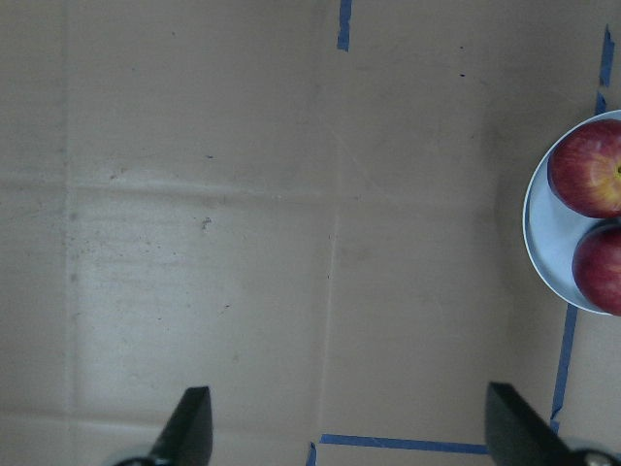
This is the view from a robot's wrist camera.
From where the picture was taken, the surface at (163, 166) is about 16.4 inches away.
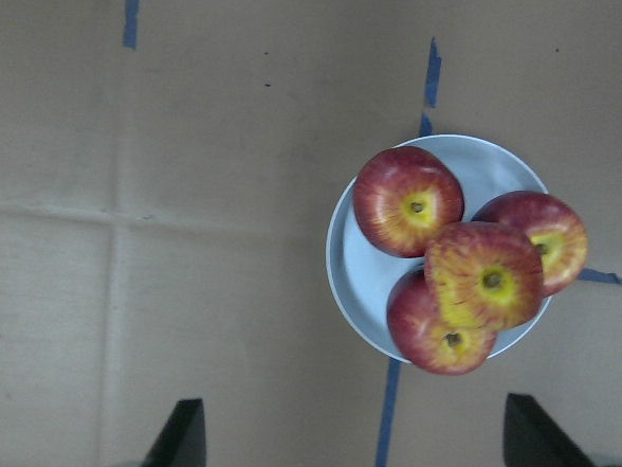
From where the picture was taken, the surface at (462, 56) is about 14.9 inches away.
